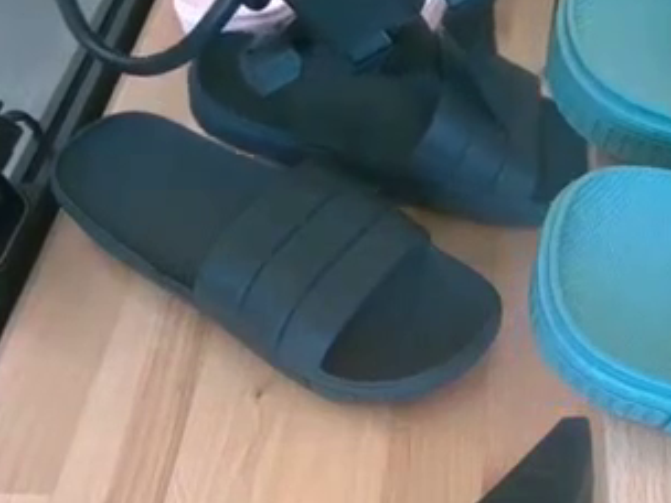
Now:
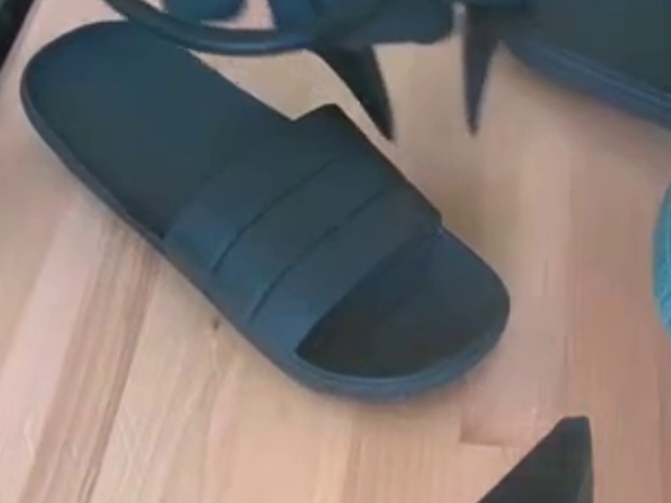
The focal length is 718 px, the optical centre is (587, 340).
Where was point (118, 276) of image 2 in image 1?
[172, 353]
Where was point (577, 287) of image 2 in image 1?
hidden
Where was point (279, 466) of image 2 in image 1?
out of view
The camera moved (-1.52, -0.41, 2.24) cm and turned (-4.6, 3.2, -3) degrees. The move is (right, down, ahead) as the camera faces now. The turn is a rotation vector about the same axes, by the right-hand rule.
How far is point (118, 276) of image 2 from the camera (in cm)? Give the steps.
Match in image 1: (172, 353)
Lens distortion: small
Corrected for the turn = (172, 353) rotated by (4.6, -3.2, 3) degrees = (117, 271)
Parallax in y = 271 − 276 = -5 px, too small to triangulate
Depth by eye ≈ 32.2 cm
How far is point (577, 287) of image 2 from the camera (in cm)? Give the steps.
Match in image 1: hidden, so can't triangulate
Depth by eye ≈ 37.2 cm
